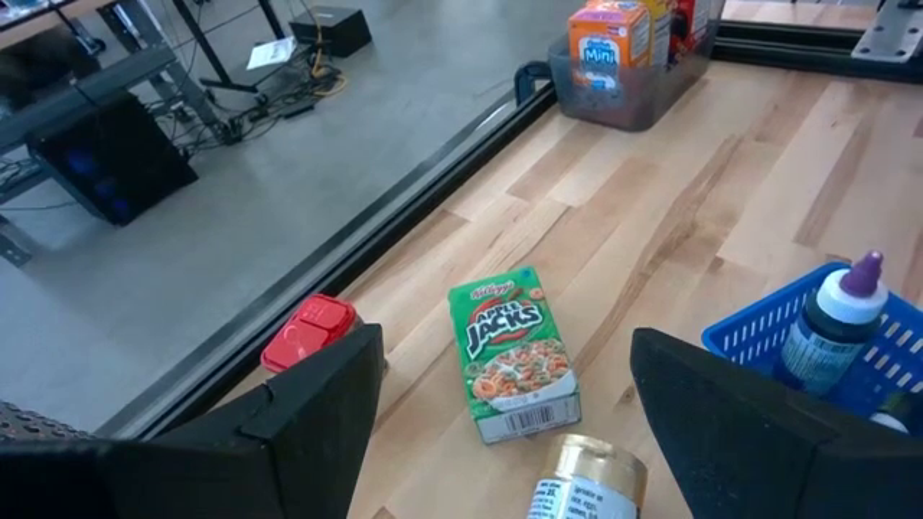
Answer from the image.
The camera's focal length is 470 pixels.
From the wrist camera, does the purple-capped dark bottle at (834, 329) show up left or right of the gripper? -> Right, that's it.
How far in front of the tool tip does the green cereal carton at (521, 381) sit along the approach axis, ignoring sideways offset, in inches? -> Looks like 7.0in.
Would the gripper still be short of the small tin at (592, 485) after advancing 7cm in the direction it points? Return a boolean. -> True
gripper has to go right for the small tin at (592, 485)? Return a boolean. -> True
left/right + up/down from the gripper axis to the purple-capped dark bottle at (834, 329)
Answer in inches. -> You'd move 7.6in to the right and 2.6in down.
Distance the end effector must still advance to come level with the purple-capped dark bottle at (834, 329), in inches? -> 5.2in more.
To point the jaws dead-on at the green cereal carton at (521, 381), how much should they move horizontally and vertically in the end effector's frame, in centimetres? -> Move the gripper 2.8cm to the right and 13.1cm down.
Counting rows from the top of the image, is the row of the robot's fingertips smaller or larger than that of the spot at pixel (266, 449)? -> The row number is smaller for the robot's fingertips.
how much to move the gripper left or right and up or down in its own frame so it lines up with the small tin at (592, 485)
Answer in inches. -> The alignment correction needed for the small tin at (592, 485) in the gripper's frame is 2.3in to the right and 5.7in down.
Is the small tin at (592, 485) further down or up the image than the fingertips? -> The small tin at (592, 485) is further down in the image.
